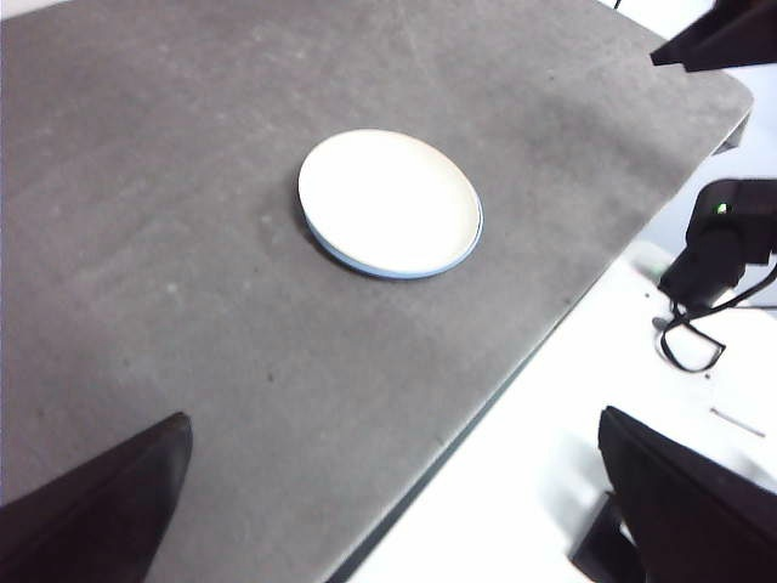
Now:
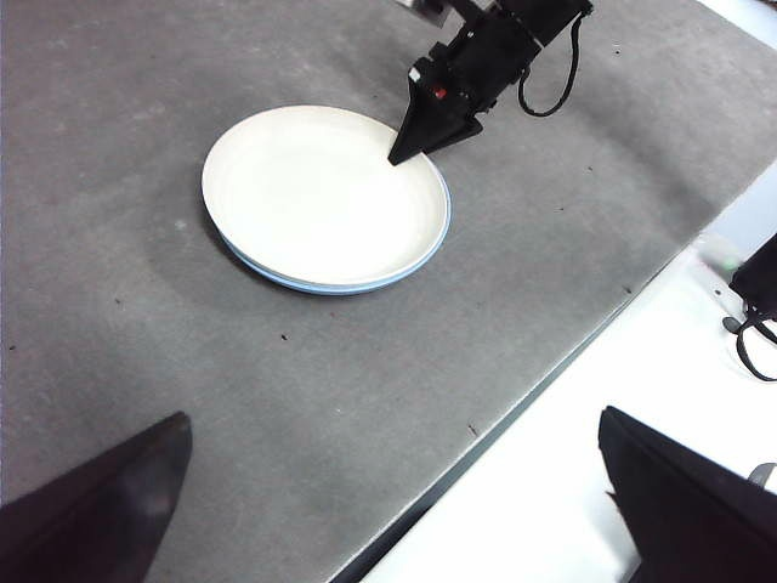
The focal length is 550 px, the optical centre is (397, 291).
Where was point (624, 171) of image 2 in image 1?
[561, 192]
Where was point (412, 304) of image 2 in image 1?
[379, 335]
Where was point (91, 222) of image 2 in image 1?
[95, 294]
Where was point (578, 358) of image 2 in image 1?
[526, 368]
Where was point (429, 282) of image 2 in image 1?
[393, 314]
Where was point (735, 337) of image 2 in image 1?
[661, 334]
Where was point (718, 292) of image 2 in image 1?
[647, 295]
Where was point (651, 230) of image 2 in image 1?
[587, 244]
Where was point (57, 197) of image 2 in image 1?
[63, 275]
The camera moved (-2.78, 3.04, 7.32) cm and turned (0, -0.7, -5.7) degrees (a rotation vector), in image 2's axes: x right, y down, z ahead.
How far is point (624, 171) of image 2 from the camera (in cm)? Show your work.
In image 1: (561, 192)
Lens distortion: small
Without the rotation = (561, 192) rotated by (0, 0.7, 5.7) degrees = (577, 209)
Disparity in x = 577 - 624 = -47 px
Pixels from centre = 577 - 397 = 180 px
Depth = (focal length · move right - pixels from centre · move ahead) / disparity = (550 · (-2.78) - 180 · 7.32) / (-47) = (-1529 - 1317.6) / (-47) = -2846.6 / (-47) = 60.6 cm
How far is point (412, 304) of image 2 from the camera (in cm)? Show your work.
In image 1: (379, 335)
Lens distortion: small
Without the rotation = (379, 335) rotated by (0, 0.7, 5.7) degrees = (381, 333)
Disparity in x = 381 - 412 = -31 px
Pixels from centre = 381 - 397 = -16 px
Depth = (focal length · move right - pixels from centre · move ahead) / disparity = (550 · (-2.78) - (-16) · 7.32) / (-31) = (-1529 - (-117.12)) / (-31) = -1411.88 / (-31) = 45.5 cm
